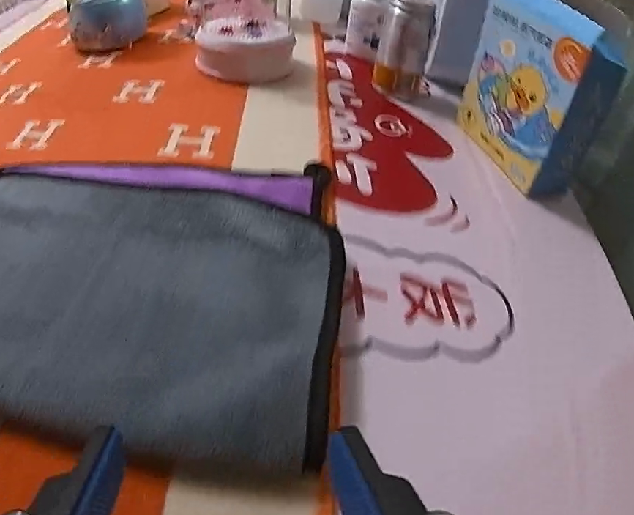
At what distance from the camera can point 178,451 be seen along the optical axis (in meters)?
0.164

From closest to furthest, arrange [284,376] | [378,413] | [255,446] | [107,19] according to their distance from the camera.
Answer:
[255,446] → [284,376] → [378,413] → [107,19]

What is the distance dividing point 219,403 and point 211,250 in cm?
10.0

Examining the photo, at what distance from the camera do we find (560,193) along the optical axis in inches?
15.60

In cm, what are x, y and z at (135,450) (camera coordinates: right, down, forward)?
(-7.4, 8.1, 16.4)

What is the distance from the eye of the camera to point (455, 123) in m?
0.452

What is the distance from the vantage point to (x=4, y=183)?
27.3cm

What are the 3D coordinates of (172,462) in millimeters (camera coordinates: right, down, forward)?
(-62, 91, 177)

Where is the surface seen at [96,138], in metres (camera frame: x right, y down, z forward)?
(-0.181, -0.106, 0.338)

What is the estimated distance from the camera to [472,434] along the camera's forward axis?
21.4cm

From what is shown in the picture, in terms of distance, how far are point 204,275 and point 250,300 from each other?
0.101 feet

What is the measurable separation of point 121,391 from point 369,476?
0.127 m

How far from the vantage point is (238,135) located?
1.190 ft

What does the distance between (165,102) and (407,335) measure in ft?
0.997

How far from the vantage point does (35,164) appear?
30.4cm

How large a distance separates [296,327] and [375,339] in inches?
2.16

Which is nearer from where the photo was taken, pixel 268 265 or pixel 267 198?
pixel 268 265

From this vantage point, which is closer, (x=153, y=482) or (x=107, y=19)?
(x=153, y=482)

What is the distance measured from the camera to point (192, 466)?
6.99 inches

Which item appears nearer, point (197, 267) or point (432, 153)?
point (197, 267)

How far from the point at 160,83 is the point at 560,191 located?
16.15 inches

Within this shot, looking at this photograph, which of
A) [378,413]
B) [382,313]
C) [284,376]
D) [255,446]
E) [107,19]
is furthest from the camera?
[107,19]

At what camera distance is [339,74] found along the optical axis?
0.486m
